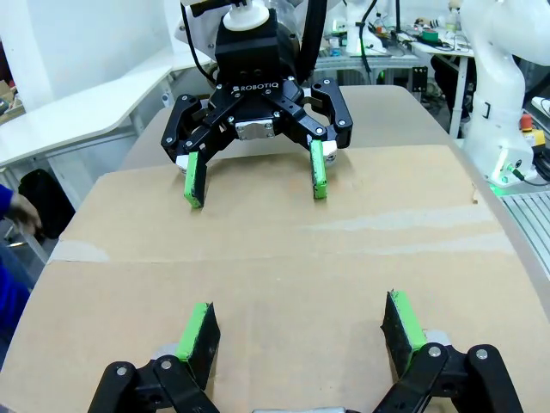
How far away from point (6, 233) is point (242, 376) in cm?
256.9

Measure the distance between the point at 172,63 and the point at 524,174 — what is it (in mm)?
1689

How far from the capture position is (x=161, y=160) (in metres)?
0.507

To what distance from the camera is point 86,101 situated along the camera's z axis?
959mm

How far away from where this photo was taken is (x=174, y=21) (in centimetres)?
158.7

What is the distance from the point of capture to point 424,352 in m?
0.087

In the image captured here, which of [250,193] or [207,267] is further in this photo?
[250,193]

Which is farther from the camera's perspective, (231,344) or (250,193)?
(250,193)

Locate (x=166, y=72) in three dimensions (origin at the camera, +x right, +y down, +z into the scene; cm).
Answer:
(-40.2, -51.2, 103.0)

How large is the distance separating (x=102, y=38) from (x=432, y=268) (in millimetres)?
2252

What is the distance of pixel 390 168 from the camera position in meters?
0.241

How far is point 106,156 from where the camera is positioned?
161.9 centimetres

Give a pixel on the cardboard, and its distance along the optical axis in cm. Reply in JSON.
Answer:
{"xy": [275, 257], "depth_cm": 18.6}

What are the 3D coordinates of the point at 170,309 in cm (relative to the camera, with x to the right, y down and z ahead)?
(-5.7, 5.4, 15.9)

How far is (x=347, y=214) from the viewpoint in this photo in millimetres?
210

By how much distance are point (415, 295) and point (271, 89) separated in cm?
19.8

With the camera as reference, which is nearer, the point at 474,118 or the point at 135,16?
the point at 474,118

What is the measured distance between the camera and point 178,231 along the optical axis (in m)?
0.216
